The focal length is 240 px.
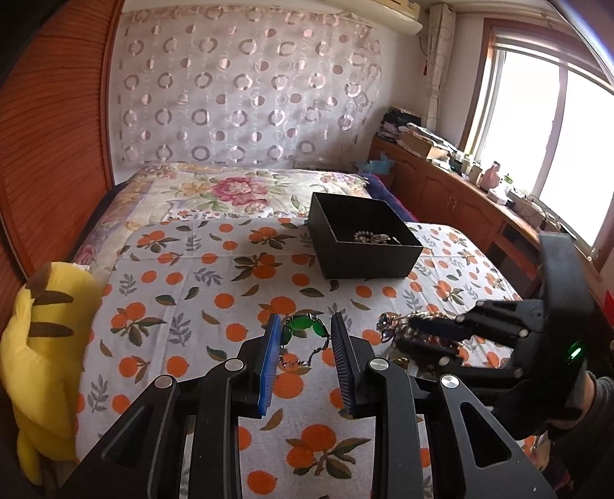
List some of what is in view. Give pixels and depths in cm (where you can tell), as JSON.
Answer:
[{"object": "black box", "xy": [363, 240]}, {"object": "wooden headboard panel", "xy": [50, 134]}, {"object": "green-stone bracelet", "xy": [303, 326]}, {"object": "cluttered wooden cabinet", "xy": [441, 180], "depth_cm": 139.5}, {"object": "floral quilt", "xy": [230, 192], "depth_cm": 101.7}, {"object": "yellow plush toy", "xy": [42, 346]}]

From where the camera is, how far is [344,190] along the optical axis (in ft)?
4.100

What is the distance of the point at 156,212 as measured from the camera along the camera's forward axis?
755mm

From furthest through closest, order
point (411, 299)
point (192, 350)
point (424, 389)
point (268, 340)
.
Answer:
point (411, 299), point (192, 350), point (268, 340), point (424, 389)

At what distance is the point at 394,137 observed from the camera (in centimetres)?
185.2

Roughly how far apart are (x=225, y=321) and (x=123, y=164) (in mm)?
2177

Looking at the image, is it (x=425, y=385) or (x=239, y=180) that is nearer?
(x=425, y=385)

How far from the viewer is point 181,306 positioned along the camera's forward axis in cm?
21.7

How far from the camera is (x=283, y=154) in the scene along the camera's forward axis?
6.417ft

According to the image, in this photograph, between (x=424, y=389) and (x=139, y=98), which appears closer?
(x=424, y=389)

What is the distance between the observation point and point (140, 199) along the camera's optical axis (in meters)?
0.773

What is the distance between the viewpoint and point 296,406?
16.6 cm

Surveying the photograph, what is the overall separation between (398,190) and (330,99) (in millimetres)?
997

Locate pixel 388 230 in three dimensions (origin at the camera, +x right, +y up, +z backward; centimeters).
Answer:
(12.9, 4.9, -35.4)

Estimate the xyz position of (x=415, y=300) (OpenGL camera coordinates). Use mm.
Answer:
(143, -52, -284)

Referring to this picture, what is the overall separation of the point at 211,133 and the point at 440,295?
198.7cm

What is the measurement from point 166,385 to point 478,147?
2327mm

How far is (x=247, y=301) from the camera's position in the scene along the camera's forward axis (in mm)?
241
